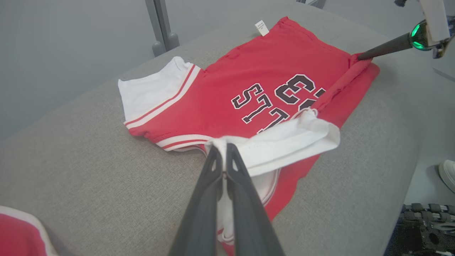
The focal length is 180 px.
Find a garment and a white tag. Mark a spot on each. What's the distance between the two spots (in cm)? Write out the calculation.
Garment: pixel (283, 74), depth ≈ 30.8 cm
White tag: pixel (260, 25), depth ≈ 37.6 cm
Gap across the image ≈ 13.4 cm
Depth gap = 37.6 - 30.8 = 6.8 cm
Straight-line distance = √(gap across the image² + depth gap²) = √(13.4² + 6.8²) = 15.0 cm
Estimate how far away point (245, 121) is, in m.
0.253
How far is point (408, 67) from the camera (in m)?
0.367
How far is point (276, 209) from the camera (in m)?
0.196
